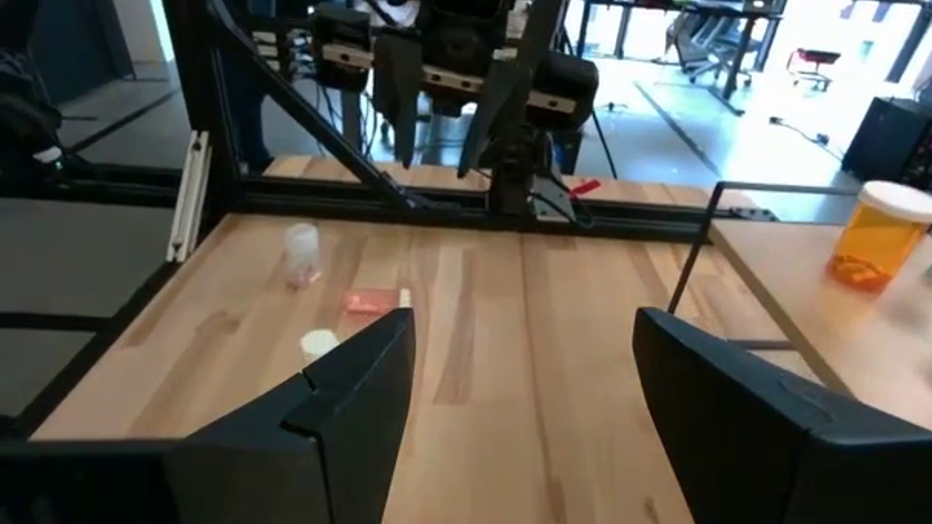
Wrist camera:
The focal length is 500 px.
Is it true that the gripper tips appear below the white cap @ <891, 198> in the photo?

Yes.

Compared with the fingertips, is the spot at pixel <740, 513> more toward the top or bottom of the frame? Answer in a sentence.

The spot at pixel <740, 513> is nearer the bottom of the frame than the fingertips.

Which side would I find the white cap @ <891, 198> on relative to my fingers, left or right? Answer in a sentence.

To grasp the white cap @ <891, 198>, the jaws have to slide right.

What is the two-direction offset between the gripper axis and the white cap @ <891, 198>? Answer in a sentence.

The in-plane displacement from the gripper axis to the white cap @ <891, 198> amounts to 248mm to the right and 27mm down.

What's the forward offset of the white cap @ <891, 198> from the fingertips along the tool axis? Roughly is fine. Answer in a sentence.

The approach-axis offset between the TCP and the white cap @ <891, 198> is 215mm.

